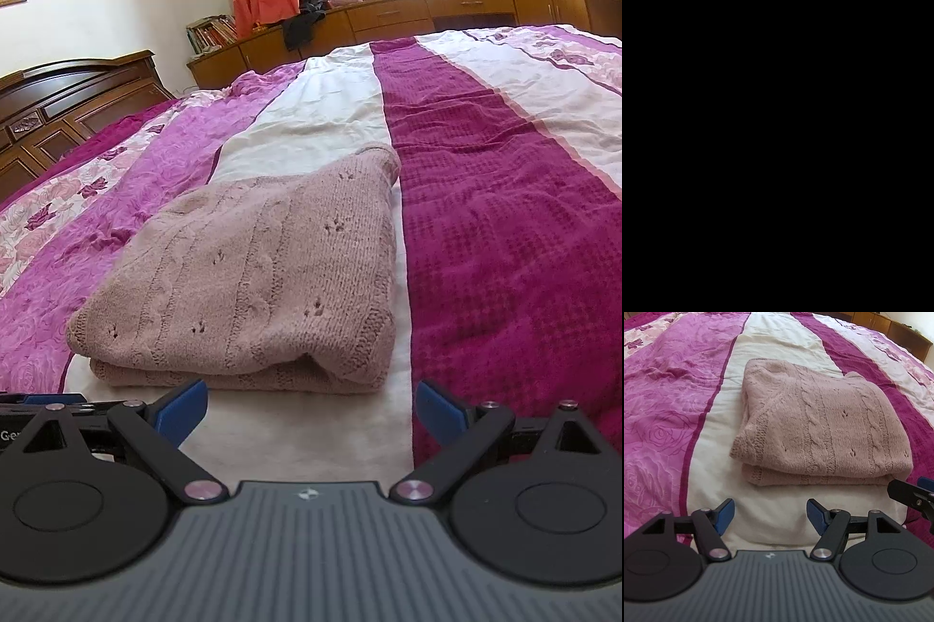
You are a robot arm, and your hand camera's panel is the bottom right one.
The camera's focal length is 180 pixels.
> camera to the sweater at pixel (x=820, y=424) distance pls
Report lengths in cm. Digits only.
18.2
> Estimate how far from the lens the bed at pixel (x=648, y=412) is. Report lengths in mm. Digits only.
211
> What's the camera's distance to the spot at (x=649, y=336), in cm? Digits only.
45.4
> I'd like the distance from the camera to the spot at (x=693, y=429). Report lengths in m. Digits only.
0.200
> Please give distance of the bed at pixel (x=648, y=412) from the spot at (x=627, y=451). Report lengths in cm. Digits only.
8.1
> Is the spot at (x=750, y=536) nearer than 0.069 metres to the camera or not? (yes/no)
No
